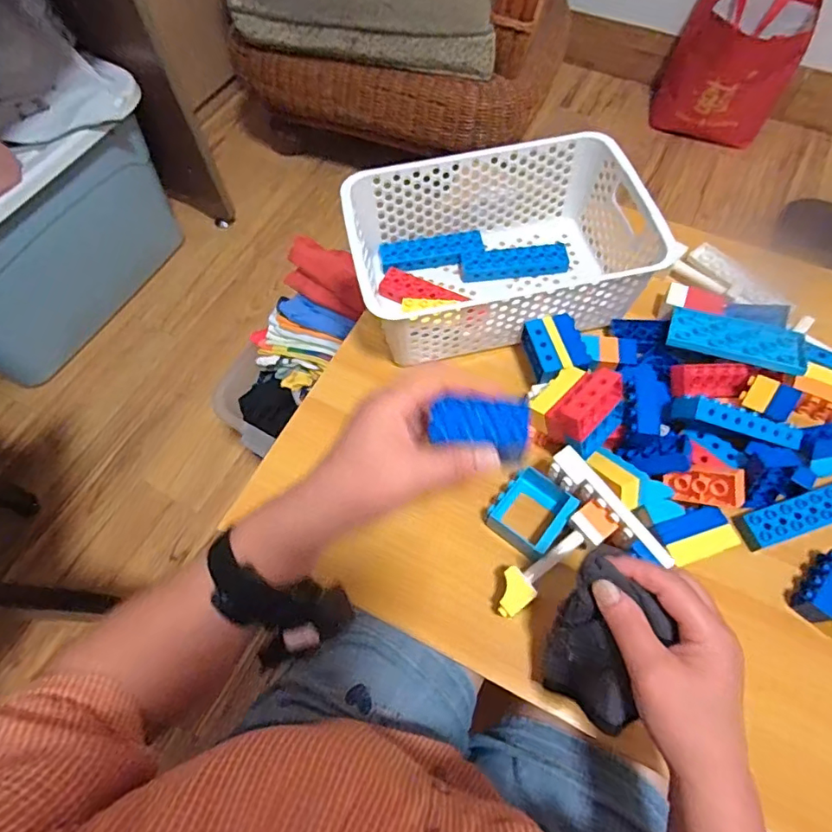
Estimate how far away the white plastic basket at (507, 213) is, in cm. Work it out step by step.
Edges: (356, 280), (664, 219)
Physical size ~ 34.8 cm
Apparent size = sqrt((664 - 356)**2 + (280 - 219)**2) = 314 px
Focal length ~ 520 px
Distance from the camera = focal length * physical size / apparent size = 520 * 34.8 / 314 = 57.6 cm
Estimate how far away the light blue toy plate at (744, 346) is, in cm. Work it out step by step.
Edges: (669, 323), (806, 357)
Physical size ~ 14.6 cm
Apparent size = sqrt((806 - 669)**2 + (357 - 323)**2) = 141 px
Distance from the camera = focal length * physical size / apparent size = 520 * 14.6 / 141 = 53.8 cm
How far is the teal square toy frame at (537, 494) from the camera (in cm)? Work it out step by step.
Edges: (553, 481), (506, 542)
Physical size ~ 7.2 cm
Apparent size = sqrt((553 - 506)**2 + (542 - 481)**2) = 77 px
Distance from the camera = focal length * physical size / apparent size = 520 * 7.2 / 77 = 48.6 cm
